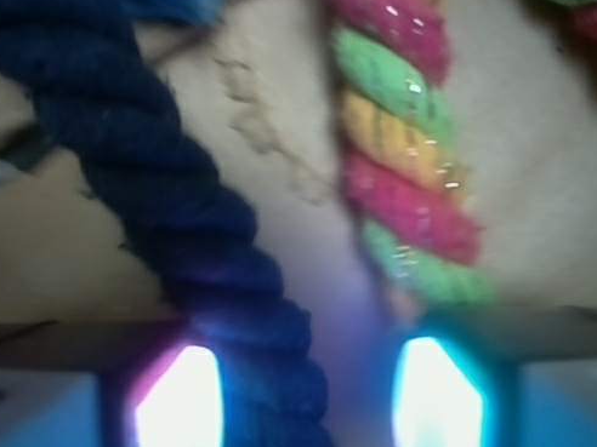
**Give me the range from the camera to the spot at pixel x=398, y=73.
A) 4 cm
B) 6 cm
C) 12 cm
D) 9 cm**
B) 6 cm

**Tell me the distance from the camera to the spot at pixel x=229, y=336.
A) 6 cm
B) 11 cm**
A) 6 cm

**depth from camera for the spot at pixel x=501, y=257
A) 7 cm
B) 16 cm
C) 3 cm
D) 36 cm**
A) 7 cm

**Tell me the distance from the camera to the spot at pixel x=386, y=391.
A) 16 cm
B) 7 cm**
B) 7 cm

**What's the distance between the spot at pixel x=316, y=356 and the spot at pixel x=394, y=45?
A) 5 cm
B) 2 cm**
A) 5 cm

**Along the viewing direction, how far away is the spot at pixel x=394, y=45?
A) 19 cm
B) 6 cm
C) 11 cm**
B) 6 cm

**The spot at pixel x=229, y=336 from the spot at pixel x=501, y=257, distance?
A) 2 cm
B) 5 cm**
B) 5 cm

